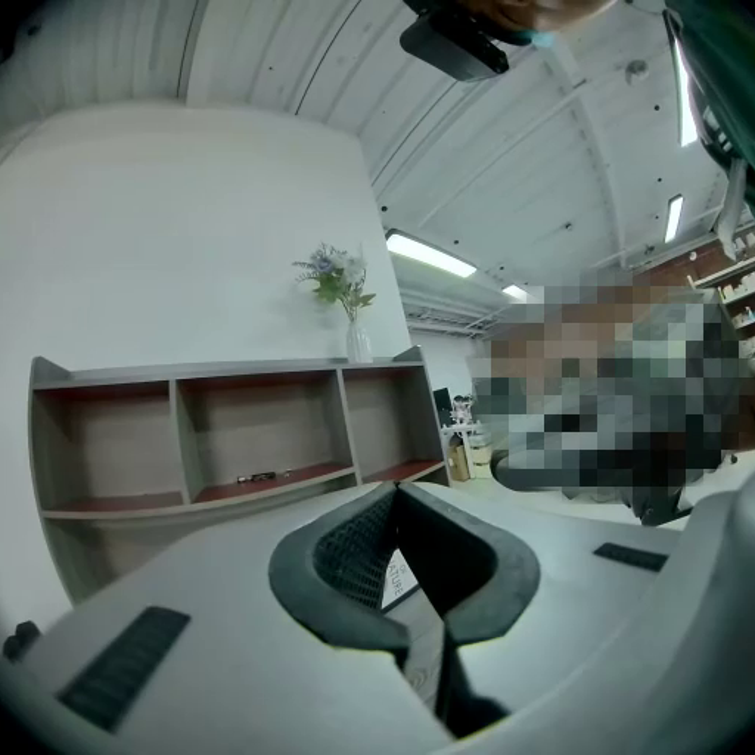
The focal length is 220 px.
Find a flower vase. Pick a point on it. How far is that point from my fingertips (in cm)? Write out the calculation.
Where the fingertips would meet: at (409, 477), depth ≈ 11.0 cm
Flower vase: at (359, 344), depth ≈ 58.5 cm
Forward = object depth - fingertip depth = 58.5 - 11.0 = 47.5 cm
Right of the fingertips ≈ -10.0 cm
Down from the fingertips ≈ -13.6 cm
Straight-line distance = sqrt(forward^2 + right^2 + down^2) = sqrt(47.5^2 + (-10.0)^2 + (-13.6)^2) = 50.4 cm
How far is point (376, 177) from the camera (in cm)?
165.3
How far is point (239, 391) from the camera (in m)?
0.471
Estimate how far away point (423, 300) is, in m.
3.952
